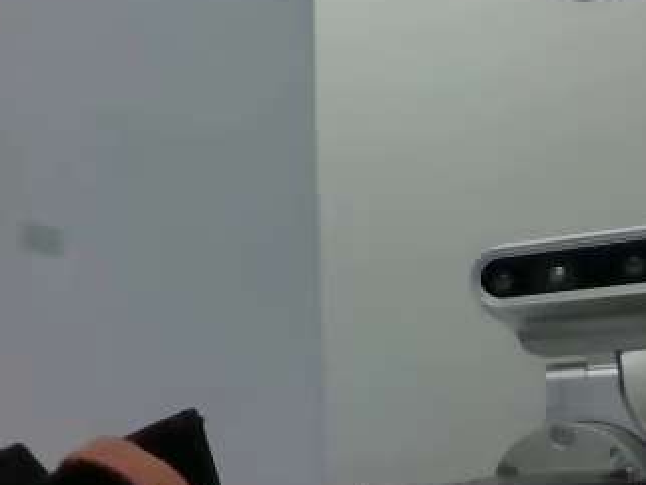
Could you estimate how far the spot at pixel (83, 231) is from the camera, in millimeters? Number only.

796

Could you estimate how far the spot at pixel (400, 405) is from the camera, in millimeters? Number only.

1592

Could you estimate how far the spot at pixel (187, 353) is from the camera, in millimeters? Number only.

801

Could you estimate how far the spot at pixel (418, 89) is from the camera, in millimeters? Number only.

1556

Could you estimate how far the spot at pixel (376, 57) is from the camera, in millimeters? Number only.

1550

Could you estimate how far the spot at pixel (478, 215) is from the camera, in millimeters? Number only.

1558

